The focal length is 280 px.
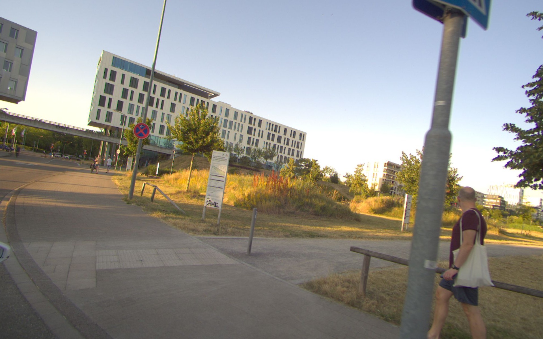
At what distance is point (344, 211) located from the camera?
16.9 m

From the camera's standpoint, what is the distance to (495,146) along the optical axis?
6.05m

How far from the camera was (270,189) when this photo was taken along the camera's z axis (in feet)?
51.3

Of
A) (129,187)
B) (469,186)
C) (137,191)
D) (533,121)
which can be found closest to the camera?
(469,186)

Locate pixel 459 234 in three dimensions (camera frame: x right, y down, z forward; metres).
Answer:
(1.97, 0.58, 2.94)

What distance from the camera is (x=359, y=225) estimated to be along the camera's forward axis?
1564 cm

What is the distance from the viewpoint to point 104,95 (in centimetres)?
7198

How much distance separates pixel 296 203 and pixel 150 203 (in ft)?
25.0

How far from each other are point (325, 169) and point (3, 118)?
2449 inches

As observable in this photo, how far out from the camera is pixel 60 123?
190 ft

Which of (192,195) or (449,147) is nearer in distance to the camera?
(449,147)

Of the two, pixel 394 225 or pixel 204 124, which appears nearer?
pixel 204 124

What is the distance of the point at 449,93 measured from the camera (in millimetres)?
1805

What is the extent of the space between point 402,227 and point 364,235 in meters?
8.76

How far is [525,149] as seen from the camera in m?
4.97

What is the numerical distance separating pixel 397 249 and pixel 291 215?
557 centimetres

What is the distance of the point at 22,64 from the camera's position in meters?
64.6

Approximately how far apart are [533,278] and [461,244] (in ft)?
24.6

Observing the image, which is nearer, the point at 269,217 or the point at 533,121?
the point at 533,121

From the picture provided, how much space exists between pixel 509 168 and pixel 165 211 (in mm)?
9057

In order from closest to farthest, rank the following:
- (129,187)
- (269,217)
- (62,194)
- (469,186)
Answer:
(469,186) → (62,194) → (269,217) → (129,187)

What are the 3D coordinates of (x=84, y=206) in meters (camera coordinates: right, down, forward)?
(-5.19, 0.79, 7.72)

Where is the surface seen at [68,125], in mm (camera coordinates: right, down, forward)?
(-43173, -10580, 58872)
